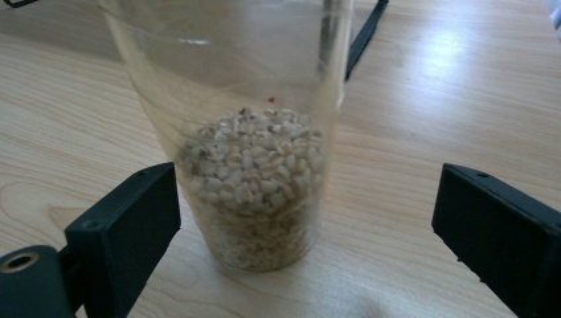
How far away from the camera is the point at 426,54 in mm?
274

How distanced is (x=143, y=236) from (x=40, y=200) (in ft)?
0.466

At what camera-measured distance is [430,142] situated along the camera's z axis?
7.63 inches

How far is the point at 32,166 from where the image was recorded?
18.7cm

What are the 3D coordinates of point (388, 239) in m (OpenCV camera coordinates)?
(0.056, 0.041, 0.147)

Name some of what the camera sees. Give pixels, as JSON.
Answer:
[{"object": "jar", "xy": [248, 133]}]

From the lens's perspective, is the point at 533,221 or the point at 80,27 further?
the point at 80,27

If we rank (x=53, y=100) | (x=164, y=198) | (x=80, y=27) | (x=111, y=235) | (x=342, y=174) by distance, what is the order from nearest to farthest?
(x=111, y=235), (x=164, y=198), (x=342, y=174), (x=53, y=100), (x=80, y=27)

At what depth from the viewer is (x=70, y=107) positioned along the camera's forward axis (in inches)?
9.04

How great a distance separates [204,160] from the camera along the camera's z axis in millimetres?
101

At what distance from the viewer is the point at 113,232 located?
0.202ft

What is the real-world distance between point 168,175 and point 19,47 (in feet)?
1.154

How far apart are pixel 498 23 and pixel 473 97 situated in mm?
164

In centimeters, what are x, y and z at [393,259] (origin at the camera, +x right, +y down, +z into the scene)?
(5.6, 4.9, 14.0)

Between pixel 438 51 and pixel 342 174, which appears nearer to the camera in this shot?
pixel 342 174

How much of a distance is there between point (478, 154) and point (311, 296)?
143 mm

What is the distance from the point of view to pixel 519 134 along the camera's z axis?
0.197 m

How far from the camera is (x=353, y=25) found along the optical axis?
0.322 metres
